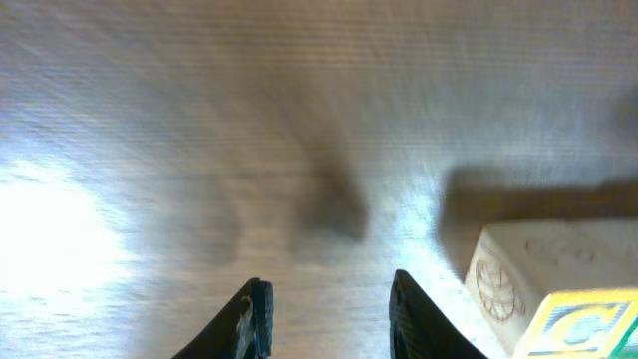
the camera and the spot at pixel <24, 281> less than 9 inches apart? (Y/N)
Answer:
Y
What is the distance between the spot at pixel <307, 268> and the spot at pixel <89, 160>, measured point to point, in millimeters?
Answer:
My estimate is 71 millimeters.
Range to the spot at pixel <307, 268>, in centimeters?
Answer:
Approximately 11.0 centimeters.
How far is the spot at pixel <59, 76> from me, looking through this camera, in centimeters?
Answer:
Maybe 7.5 centimeters.
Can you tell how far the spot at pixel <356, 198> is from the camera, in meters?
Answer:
Roughly 0.098 meters.
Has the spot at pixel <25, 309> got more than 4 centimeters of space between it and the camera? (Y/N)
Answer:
Y
